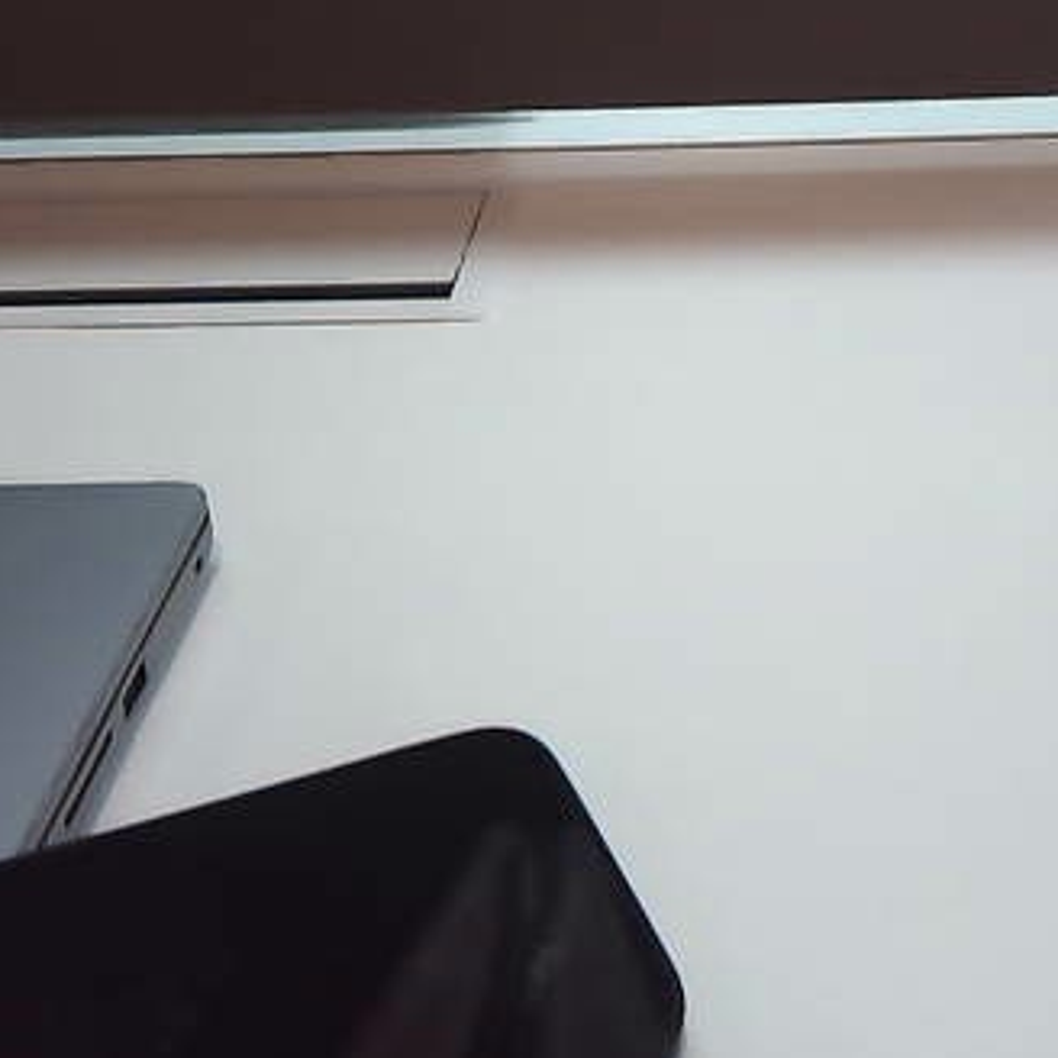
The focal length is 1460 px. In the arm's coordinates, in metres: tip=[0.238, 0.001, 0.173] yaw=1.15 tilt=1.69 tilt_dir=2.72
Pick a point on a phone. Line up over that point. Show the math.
Phone: at (117, 946)
Spot straight below the gripper: below the picture
Offset right in the picture ≈ -0.094 m
Offset up in the picture ≈ 0.115 m
Picture right, in the arm's axes = (cos(yaw), sin(yaw)) = (cos(1.15), sin(1.15)) = (0.408, 0.913)
Picture up, in the arm's axes = (-sin(yaw), cos(yaw)) = (-0.913, 0.408)
Move = offset right × picture right + offset up × picture up = -0.094 × (0.408, 0.913) + 0.115 × (-0.913, 0.408) = (-0.143, -0.039) m
New position = tip + move = (0.238, 0.001) + (-0.143, -0.039) = (0.095, -0.038) m
Distance to move = √((-0.143)² + (-0.039)²) = 0.148 m
Already lined up (within 0.02 m)? 0.148 ≥ 0.02, so no
